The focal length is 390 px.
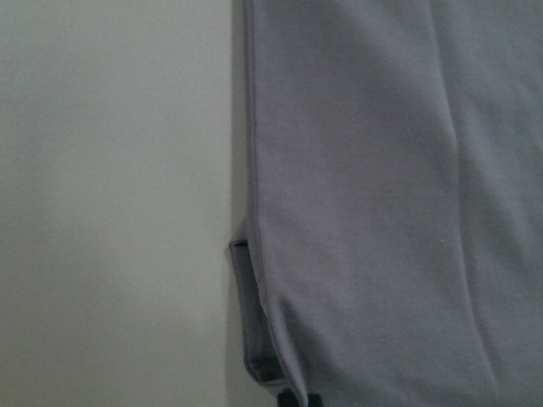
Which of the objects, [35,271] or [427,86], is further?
[427,86]

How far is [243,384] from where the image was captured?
6.78 inches

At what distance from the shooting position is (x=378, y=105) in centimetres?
20.3

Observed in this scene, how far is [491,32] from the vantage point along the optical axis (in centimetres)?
22.0

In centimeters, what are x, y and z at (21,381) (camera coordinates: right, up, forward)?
(-10.4, -7.3, 16.3)

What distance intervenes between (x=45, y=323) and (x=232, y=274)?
0.270ft

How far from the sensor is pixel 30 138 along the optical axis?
7.18 inches

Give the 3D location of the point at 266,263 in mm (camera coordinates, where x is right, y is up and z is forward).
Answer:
(-2, -26, 178)

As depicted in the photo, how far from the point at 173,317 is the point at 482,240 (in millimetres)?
155

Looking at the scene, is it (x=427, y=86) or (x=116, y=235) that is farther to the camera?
(x=427, y=86)

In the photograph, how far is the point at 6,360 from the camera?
0.16 meters

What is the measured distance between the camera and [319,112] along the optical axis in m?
0.20

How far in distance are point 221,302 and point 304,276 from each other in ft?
0.13

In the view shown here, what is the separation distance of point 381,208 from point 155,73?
130 mm

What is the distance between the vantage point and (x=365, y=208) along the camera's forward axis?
0.20m

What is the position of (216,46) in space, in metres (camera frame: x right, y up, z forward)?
(-0.028, 0.082, 0.202)

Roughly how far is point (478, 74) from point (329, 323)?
6.12 inches

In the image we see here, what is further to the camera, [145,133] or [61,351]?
[145,133]

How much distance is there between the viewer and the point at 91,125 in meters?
0.19

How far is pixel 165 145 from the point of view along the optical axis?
18.9 centimetres

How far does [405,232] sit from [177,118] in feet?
0.41
